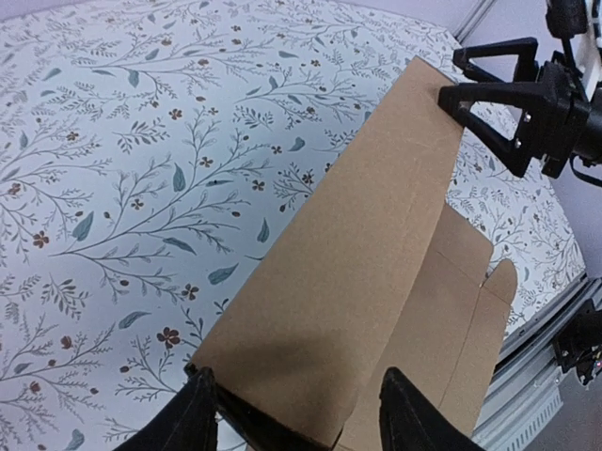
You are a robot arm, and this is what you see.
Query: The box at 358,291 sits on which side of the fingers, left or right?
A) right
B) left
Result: A) right
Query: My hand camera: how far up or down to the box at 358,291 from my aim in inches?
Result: 0.3 inches up
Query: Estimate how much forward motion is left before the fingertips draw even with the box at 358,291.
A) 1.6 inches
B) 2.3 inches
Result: A) 1.6 inches
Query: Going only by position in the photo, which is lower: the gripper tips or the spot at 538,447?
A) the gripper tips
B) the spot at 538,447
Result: B) the spot at 538,447
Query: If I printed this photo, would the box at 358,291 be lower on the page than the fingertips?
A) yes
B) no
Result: B) no
